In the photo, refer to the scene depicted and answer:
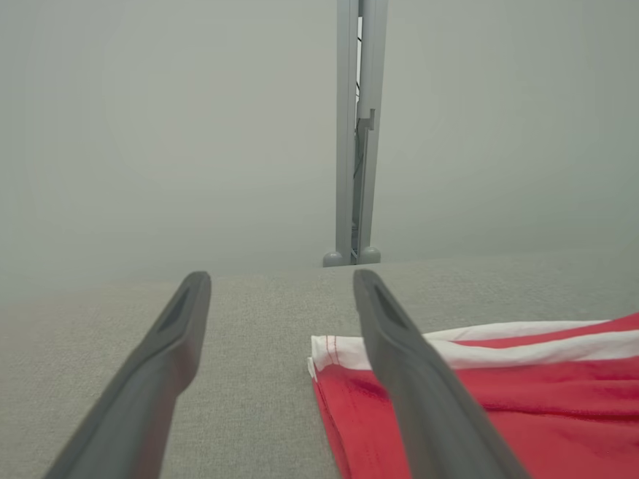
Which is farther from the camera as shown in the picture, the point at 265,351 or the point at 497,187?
the point at 497,187

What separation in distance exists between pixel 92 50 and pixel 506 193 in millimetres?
756

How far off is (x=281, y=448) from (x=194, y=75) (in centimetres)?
55.1

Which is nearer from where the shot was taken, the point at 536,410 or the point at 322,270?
the point at 536,410

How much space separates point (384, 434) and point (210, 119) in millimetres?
541

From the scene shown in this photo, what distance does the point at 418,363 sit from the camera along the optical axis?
75 mm

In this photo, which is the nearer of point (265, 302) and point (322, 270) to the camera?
point (265, 302)

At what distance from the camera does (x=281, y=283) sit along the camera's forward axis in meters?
0.39

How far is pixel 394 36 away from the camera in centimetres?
58.1

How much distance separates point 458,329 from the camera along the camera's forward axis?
284mm

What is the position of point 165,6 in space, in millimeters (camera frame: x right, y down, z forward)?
(-228, -347, 516)

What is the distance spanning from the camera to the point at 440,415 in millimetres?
65

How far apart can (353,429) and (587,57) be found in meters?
0.72

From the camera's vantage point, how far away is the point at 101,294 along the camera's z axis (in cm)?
37.5

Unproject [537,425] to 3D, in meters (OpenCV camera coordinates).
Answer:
(0.128, 0.109, 0.213)

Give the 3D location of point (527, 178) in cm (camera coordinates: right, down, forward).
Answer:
(38.8, -11.3, 70.2)

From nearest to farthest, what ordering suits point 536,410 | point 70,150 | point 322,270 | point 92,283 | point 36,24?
point 536,410 < point 322,270 < point 36,24 < point 70,150 < point 92,283

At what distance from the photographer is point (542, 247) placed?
76.8 centimetres

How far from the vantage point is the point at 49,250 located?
0.65m

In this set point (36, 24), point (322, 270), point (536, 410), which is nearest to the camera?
point (536, 410)

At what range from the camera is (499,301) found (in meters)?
0.35

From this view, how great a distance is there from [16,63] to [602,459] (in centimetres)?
80.8

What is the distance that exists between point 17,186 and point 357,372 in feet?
2.26
